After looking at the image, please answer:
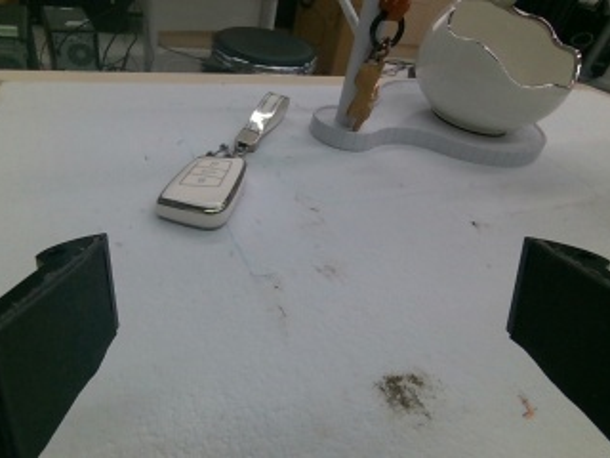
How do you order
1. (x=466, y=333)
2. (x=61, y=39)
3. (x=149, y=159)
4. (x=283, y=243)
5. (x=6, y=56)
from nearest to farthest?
(x=466, y=333) < (x=283, y=243) < (x=149, y=159) < (x=6, y=56) < (x=61, y=39)

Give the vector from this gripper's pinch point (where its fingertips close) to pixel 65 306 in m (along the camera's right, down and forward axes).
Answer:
(-0.041, 0.006, -0.047)

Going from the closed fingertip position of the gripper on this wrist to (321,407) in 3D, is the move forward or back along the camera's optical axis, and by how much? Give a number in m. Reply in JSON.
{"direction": "forward", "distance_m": 0.053}

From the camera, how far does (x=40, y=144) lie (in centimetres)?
26.7

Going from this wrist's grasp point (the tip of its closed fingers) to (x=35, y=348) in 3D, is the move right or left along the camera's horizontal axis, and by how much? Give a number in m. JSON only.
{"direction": "left", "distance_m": 0.040}

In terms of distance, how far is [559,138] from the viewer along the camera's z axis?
1.544ft

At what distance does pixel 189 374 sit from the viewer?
165 millimetres

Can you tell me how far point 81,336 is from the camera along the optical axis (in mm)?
72

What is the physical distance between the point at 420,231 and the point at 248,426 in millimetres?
172

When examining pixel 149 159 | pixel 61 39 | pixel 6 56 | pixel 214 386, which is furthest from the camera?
pixel 61 39

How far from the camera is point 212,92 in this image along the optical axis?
15.37 inches

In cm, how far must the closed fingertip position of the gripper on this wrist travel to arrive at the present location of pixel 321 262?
12.1

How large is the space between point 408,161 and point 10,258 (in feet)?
0.956

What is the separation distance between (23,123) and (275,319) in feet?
0.791

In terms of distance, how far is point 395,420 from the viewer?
0.170 meters

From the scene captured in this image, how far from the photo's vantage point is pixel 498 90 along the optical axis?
13.70 inches

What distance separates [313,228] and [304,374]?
4.01 inches

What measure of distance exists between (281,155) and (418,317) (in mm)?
164

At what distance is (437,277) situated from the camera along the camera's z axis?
245mm

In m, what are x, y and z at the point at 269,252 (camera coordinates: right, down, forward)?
(-0.020, 0.013, 0.231)

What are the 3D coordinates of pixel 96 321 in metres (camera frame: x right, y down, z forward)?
(-0.041, 0.018, 0.078)

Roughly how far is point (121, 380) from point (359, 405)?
0.096 m

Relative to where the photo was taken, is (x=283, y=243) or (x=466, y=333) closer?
(x=466, y=333)

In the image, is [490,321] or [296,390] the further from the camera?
[490,321]

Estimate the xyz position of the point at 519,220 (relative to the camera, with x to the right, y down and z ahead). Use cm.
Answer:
(15.5, -0.6, 31.4)

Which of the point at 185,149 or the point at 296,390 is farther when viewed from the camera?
the point at 185,149

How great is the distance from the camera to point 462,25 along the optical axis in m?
0.395
